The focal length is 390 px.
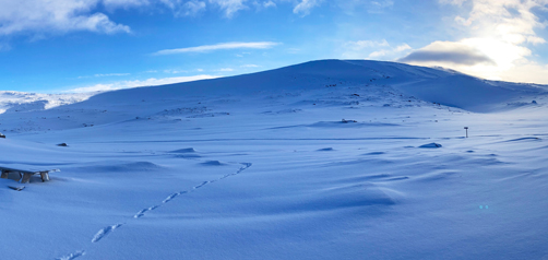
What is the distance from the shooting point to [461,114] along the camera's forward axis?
126 feet

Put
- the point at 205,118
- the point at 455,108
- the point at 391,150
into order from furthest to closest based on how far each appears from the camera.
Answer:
the point at 455,108
the point at 205,118
the point at 391,150

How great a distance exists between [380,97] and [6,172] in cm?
4578

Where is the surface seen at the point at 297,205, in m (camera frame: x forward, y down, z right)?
(6.06, 1.18, 0.35)

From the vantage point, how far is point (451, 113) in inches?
1528

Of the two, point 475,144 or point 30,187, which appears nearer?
point 30,187

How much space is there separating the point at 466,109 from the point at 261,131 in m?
33.0

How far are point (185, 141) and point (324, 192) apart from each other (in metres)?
16.4

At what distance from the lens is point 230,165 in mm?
10945

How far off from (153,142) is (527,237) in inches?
781

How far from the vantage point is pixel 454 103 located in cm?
5295

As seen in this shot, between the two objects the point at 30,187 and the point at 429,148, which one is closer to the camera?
the point at 30,187

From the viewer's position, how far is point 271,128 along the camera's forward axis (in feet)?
93.0

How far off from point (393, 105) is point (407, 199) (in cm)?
3857

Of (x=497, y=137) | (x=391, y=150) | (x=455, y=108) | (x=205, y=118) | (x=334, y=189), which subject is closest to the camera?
(x=334, y=189)

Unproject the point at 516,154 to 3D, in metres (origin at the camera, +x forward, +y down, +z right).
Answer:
(10.17, 0.62, 6.00)

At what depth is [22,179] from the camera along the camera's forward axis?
7218 millimetres

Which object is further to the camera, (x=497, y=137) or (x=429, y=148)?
(x=497, y=137)

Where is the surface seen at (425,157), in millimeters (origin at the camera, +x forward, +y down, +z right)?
(10135, 707, 3784)

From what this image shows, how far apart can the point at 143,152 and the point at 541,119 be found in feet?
87.4

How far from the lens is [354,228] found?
4874 millimetres

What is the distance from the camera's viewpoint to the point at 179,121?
3485cm

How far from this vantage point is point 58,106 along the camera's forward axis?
6613 centimetres
